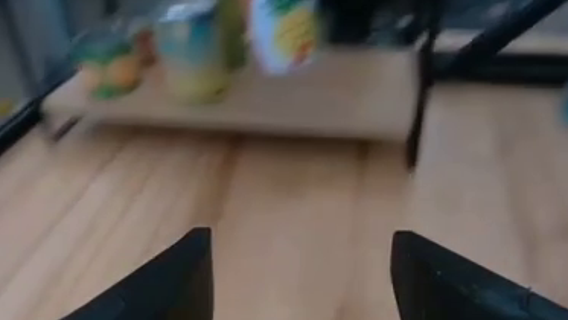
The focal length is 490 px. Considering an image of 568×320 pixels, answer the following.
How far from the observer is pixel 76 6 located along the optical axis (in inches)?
137.63

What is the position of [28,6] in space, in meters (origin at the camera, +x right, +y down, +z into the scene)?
(-1.818, -1.087, 3.454)

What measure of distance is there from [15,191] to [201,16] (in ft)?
0.829

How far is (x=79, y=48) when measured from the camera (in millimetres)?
524

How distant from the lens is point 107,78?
0.532 metres

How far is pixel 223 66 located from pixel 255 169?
0.370 ft

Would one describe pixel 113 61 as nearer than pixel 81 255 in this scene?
No

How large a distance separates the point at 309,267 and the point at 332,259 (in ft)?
0.065

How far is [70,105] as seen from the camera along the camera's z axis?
0.537 m

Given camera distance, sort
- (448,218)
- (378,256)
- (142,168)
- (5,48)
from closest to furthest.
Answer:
(378,256) < (448,218) < (142,168) < (5,48)

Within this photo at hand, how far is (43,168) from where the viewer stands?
51.2 centimetres

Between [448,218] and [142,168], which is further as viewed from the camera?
[142,168]

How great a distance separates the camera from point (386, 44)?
2.102 ft

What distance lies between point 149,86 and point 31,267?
0.815 feet

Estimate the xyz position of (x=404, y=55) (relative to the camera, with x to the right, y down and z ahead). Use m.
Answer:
(0.146, -0.127, 0.608)

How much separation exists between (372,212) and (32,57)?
129.87 inches

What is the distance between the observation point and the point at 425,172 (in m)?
0.485

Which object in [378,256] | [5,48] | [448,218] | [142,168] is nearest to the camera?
[378,256]

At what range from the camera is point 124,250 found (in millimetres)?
407

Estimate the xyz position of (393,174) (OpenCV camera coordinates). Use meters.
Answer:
(0.106, 0.014, 0.484)

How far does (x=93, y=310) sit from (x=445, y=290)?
5.5 centimetres

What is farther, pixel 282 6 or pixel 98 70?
pixel 98 70

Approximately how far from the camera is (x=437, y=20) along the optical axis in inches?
15.93
